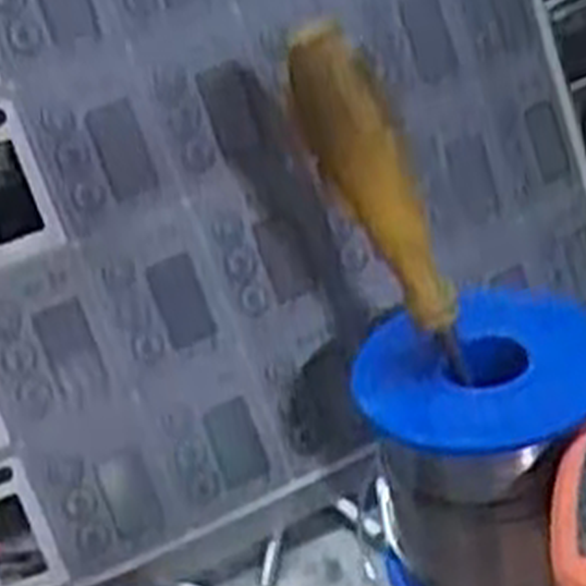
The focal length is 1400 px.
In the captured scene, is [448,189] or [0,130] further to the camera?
[448,189]

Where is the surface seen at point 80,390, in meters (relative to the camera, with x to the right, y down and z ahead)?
(-0.055, 0.026, 0.368)

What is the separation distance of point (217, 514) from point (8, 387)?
66 millimetres

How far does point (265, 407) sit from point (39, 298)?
0.234ft

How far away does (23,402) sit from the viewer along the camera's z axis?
365 mm

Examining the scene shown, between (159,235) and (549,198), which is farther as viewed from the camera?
(549,198)

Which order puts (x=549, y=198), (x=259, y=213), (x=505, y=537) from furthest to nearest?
1. (x=549, y=198)
2. (x=259, y=213)
3. (x=505, y=537)

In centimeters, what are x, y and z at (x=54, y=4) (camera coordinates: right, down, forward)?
(-5.9, -7.1, 36.0)

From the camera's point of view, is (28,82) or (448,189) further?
(448,189)

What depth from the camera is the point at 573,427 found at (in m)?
0.324

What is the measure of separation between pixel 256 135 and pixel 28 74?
0.059 metres

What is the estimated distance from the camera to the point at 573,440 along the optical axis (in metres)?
0.320

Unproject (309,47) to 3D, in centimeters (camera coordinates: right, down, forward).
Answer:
(0.4, -5.7, 33.2)

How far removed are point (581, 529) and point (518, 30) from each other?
0.609 feet

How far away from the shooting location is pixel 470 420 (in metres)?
0.334

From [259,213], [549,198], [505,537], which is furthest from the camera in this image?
[549,198]

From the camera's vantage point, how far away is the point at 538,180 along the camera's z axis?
1.381 ft

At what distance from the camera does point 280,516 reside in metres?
0.391

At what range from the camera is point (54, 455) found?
1.188 ft

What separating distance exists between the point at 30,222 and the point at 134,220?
27 mm

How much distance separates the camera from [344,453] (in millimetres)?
394

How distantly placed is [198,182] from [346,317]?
58 mm

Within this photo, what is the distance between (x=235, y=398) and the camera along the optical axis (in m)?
0.385
